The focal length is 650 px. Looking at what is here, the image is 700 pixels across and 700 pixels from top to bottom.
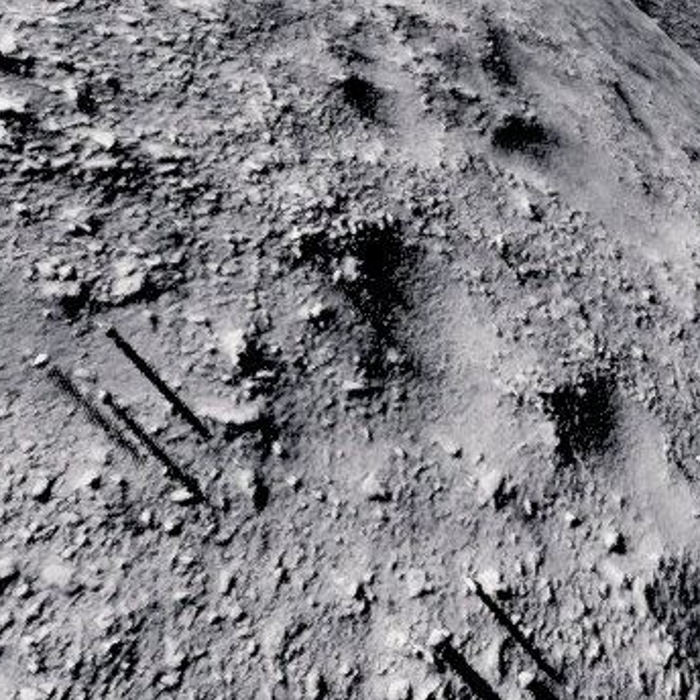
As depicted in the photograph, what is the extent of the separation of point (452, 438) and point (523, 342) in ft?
2.63

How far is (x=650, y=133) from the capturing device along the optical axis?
6877 mm

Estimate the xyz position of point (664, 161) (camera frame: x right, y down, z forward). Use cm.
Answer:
(287, -165, 640)

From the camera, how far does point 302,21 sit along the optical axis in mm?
3837

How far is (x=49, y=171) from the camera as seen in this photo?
2063 millimetres

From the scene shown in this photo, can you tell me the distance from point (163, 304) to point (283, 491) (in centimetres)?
67

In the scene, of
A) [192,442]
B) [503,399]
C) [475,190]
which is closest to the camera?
[192,442]

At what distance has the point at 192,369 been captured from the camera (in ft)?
6.05

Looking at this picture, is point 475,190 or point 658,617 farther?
point 475,190

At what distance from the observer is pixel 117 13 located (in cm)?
287

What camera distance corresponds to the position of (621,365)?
10.3 ft

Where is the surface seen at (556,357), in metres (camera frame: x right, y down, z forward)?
(0.90, 0.05, 2.90)

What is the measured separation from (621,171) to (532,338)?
2981 mm

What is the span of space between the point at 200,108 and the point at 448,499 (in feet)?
5.86

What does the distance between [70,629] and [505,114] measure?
4.24 metres

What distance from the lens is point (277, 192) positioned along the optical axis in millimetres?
2609

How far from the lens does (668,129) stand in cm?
760

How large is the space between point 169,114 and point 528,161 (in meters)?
2.42

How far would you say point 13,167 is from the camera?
6.55 ft

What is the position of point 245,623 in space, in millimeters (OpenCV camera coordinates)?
(-245, 641, 1430)

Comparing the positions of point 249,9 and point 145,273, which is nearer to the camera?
point 145,273

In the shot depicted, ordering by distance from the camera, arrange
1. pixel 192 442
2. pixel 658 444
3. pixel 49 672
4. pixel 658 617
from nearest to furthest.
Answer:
pixel 49 672
pixel 192 442
pixel 658 617
pixel 658 444

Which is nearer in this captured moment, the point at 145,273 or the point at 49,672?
the point at 49,672
